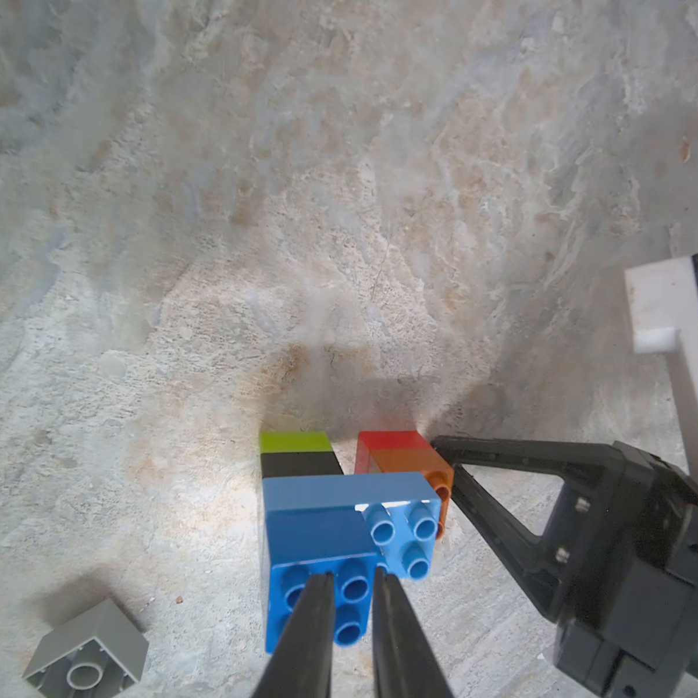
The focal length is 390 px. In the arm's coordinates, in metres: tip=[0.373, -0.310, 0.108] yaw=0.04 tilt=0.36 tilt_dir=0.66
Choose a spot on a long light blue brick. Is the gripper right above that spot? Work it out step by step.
Long light blue brick: at (345, 490)
Spot straight below the gripper: (323, 502)
Error right in the image ~ 0.010 m
Error up in the image ~ -0.001 m
Image right, in the arm's axes = (cos(yaw), sin(yaw)) = (cos(0.04), sin(0.04)) = (0.999, 0.040)
Image up, in the arm's axes = (-sin(yaw), cos(yaw)) = (-0.040, 0.999)
Move = error right * image right + error up * image up = 0.010 * (0.999, 0.040) + (-0.001) * (-0.040, 0.999) = (0.010, -0.001) m
Goal = tip + move = (0.373, -0.310) + (0.010, -0.001) = (0.383, -0.311) m
Distance to move = sqrt(0.010**2 + (-0.001)**2) = 0.010 m
Lined up (within 0.02 m)? 0.010 < 0.02, so yes
